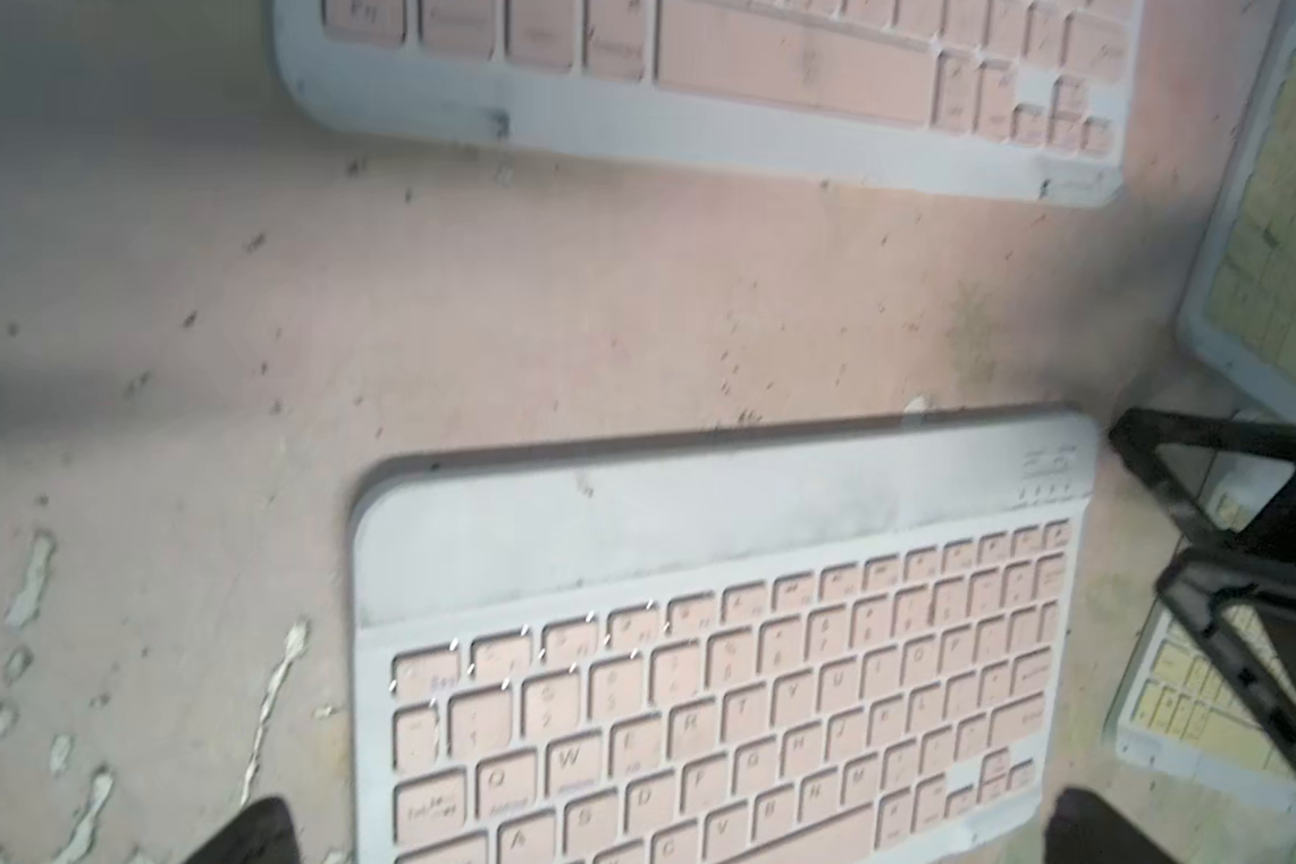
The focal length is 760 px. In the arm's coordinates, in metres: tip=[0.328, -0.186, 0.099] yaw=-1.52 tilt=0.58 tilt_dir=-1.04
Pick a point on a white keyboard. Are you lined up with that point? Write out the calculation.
White keyboard: pixel (707, 661)
Going straight down, the gripper lands at: (479, 541)
Error right in the picture ≈ 0.060 m
Error up in the picture ≈ -0.046 m
Picture right, in the arm's axes = (cos(yaw), sin(yaw)) = (cos(-1.52), sin(-1.52)) = (0.051, -0.999)
Picture up, in the arm's axes = (-sin(yaw), cos(yaw)) = (0.999, 0.051)
Move = error right × picture right + error up × picture up = 0.060 × (0.051, -0.999) + (-0.046) × (0.999, 0.051) = (-0.043, -0.062) m
Goal = tip + move = (0.328, -0.186) + (-0.043, -0.062) = (0.285, -0.248) m
Length of the move = √((-0.043)² + (-0.062)²) = 0.075 m
Lined up (within 0.02 m)? 0.075 ≥ 0.02, so no
